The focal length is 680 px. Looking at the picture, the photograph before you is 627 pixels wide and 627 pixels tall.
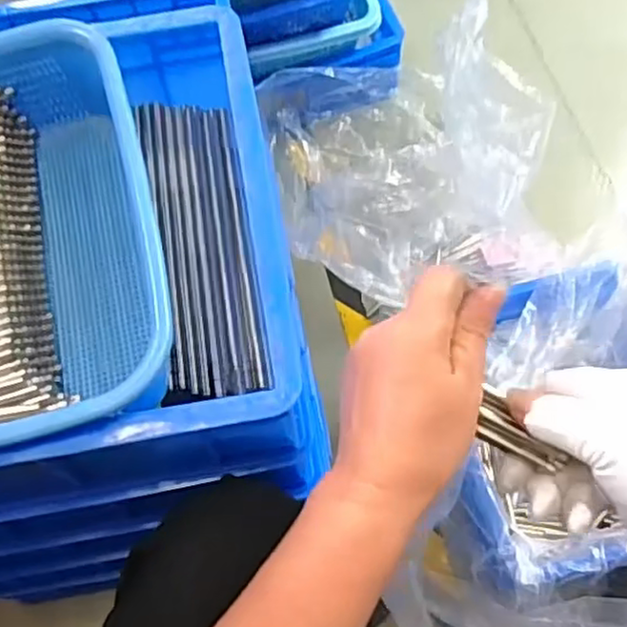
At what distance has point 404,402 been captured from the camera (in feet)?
1.029

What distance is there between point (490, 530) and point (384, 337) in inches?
18.15

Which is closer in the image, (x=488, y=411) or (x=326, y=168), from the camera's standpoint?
(x=488, y=411)

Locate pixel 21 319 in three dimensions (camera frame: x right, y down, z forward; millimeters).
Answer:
(-179, 6, 428)

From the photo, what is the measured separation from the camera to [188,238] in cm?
49.0

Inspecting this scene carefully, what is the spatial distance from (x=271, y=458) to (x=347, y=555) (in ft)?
0.525

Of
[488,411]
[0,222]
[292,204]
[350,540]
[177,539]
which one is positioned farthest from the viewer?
[292,204]

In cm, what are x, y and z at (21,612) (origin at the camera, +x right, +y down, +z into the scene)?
(-35.3, 36.4, 79.8)

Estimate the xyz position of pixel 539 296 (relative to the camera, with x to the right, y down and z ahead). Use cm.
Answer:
(20.4, -1.2, 60.8)

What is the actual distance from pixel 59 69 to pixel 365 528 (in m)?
0.388

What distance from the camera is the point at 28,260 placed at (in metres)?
0.465

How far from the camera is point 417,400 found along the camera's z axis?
1.022 feet

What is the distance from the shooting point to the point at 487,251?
0.947m

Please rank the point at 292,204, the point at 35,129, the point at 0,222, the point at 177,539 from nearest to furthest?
the point at 177,539 < the point at 0,222 < the point at 35,129 < the point at 292,204

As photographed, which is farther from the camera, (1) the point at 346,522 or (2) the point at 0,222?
(2) the point at 0,222

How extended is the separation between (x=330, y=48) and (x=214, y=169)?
0.572 meters

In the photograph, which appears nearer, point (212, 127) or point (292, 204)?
point (212, 127)

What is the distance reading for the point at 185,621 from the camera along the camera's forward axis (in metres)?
0.373

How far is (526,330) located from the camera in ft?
1.971

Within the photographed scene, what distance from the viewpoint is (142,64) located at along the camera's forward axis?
512mm

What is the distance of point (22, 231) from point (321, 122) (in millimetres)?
673

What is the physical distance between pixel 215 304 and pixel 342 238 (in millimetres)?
514

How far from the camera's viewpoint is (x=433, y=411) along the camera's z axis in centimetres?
30.9
